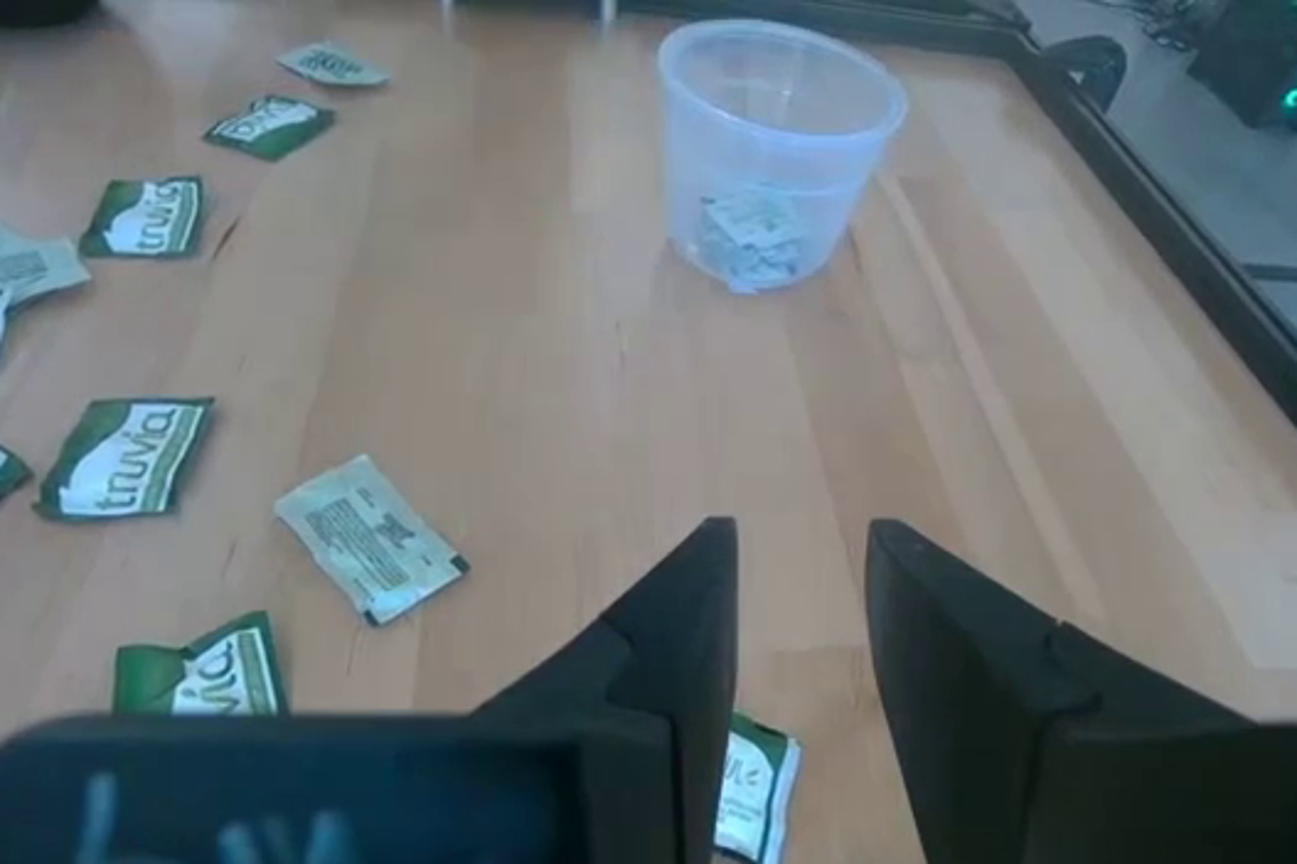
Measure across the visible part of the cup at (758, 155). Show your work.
True size ≈ 9.1 cm
Edge pixels: (666, 161), (884, 148)
Apparent size = √((884 - 666)² + (161 - 148)²) = 218 px
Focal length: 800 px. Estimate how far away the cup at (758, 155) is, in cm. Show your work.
Depth = focal length · true size / apparent size = 800 · 9.1 / 218 = 33.4 cm
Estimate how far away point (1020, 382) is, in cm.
36.4
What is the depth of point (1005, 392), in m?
0.36
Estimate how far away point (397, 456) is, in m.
0.28
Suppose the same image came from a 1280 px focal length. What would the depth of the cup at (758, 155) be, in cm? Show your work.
Depth = focal length · true size / apparent size = 1280 · 9.1 / 218 = 53.4 cm
